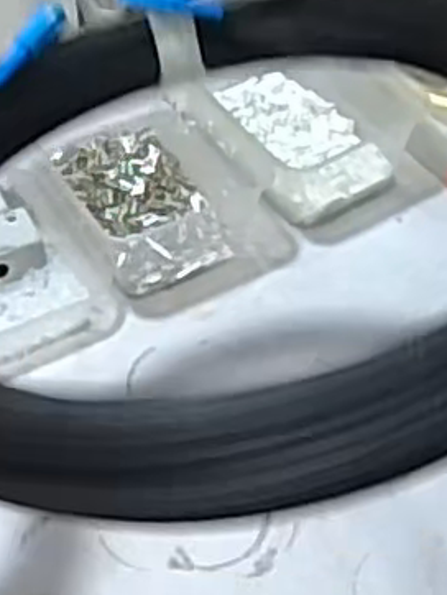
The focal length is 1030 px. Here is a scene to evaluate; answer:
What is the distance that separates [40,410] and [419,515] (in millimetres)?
333

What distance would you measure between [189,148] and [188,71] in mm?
280

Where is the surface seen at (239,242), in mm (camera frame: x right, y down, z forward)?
(10, -37, 688)

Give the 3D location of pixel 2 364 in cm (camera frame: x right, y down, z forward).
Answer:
(-13.2, 4.0, 61.8)

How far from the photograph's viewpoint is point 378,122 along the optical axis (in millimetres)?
735

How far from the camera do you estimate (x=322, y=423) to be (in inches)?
10.80

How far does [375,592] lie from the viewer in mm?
521

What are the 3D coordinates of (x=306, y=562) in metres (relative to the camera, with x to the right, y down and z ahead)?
(0.043, 0.137, 0.533)

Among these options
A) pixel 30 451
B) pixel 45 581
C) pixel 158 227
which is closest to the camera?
pixel 30 451

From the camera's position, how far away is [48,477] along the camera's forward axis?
0.27 m

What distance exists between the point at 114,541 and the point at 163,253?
0.20 metres

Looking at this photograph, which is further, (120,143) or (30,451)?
(120,143)

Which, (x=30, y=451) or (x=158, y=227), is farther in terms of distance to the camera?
(x=158, y=227)

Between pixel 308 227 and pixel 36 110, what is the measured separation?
0.30m

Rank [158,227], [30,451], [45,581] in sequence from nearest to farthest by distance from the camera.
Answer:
[30,451] < [45,581] < [158,227]

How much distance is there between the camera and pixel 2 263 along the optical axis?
2.124 feet

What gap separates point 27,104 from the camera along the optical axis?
433 mm

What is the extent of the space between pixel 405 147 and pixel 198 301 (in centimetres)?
17.9

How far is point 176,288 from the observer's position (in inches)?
25.99

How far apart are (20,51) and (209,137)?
0.34 m

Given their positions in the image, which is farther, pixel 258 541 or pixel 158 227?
pixel 158 227

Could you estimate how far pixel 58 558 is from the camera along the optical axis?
539 millimetres

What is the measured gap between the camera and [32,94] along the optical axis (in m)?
0.43
